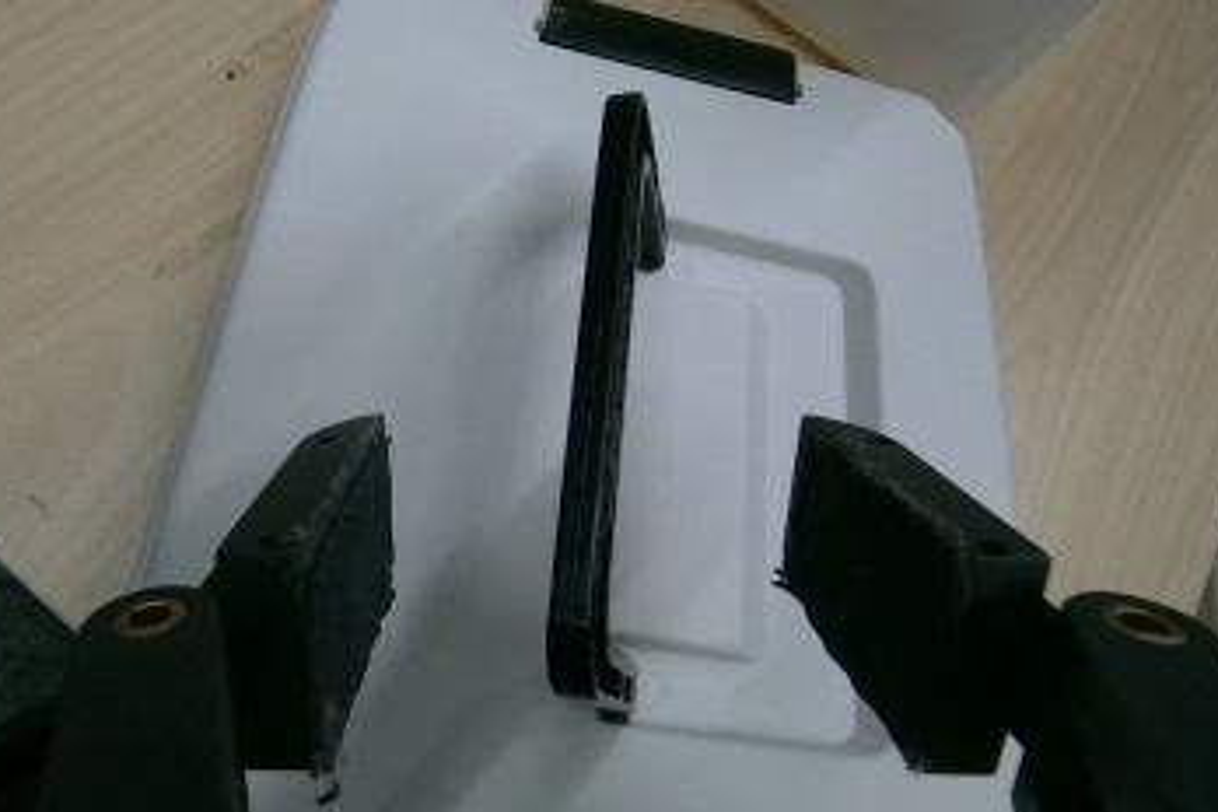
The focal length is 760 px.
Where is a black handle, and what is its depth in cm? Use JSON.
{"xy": [600, 383], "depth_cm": 11.4}
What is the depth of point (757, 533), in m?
0.159
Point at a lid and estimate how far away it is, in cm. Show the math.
Position in the image: (467, 264)
Endpoints: (194, 420), (999, 420)
Size in the image = 999 - 194 = 805 px
Real size ≈ 17.8 cm
Distance = focal length * real size / size in the image = 760 * 17.8 / 805 = 16.8 cm
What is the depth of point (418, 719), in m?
0.134
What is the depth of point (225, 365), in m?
0.151
